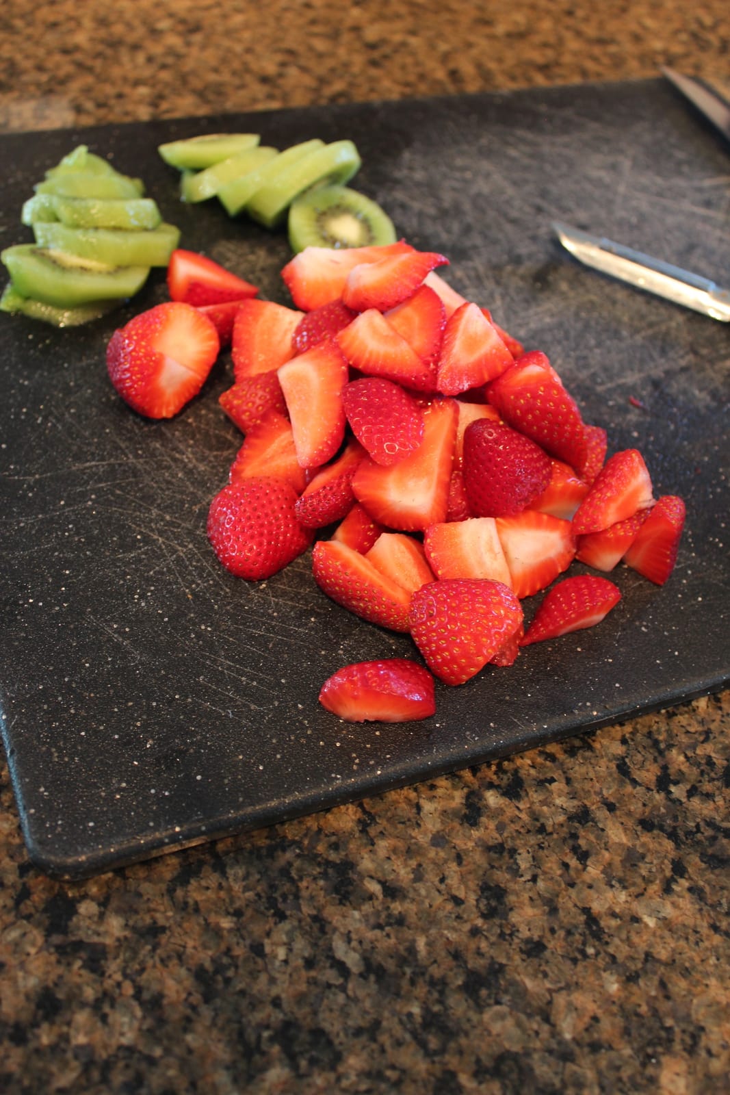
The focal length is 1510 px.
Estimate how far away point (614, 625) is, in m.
0.447
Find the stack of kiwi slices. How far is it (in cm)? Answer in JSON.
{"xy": [284, 186], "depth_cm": 54.6}
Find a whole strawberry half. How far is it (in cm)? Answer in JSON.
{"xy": [256, 527], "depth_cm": 44.1}
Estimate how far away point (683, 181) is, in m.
0.607
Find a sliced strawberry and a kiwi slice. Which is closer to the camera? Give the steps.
Sliced strawberry: at (412, 476), depth ~ 44.2 cm
Kiwi slice: at (111, 243), depth ~ 52.2 cm
Comparison: 44.2 < 52.2
Closer to the camera: sliced strawberry
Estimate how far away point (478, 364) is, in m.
0.455
